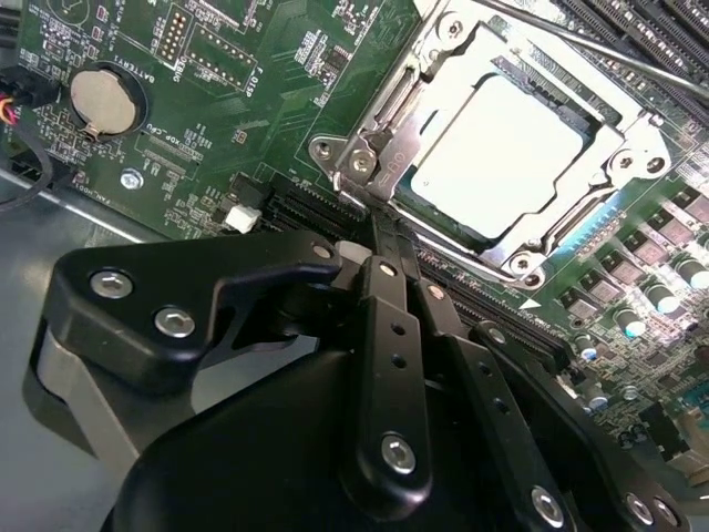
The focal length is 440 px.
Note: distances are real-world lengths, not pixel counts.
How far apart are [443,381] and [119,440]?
0.205 ft

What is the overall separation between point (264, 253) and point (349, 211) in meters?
0.065

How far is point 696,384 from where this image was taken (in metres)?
0.196

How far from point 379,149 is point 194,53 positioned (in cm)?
6.3

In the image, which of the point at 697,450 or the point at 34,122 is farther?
the point at 697,450

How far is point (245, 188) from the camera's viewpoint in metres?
0.138

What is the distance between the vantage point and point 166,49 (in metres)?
0.132

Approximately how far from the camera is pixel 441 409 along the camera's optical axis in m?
0.086

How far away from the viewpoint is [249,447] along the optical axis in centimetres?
6.1

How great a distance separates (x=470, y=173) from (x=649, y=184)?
6.3cm

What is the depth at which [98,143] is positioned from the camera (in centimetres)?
14.5

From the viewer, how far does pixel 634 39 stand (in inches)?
4.80

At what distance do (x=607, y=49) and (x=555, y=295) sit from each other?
8.9 cm

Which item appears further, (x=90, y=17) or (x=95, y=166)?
(x=95, y=166)

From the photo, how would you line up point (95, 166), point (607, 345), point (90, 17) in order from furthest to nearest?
point (607, 345)
point (95, 166)
point (90, 17)

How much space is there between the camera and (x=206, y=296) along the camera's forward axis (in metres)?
0.079

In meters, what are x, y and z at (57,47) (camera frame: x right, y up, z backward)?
(-0.090, 0.066, -0.133)

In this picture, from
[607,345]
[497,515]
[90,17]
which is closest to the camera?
[497,515]

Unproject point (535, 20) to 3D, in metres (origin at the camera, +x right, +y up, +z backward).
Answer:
(0.051, 0.067, -0.120)

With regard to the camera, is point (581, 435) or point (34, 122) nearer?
point (581, 435)

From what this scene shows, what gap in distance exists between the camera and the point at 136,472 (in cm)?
5.3

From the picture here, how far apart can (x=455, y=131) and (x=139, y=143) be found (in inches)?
4.12

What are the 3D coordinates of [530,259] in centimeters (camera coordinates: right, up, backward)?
(6.4, 0.1, -15.7)
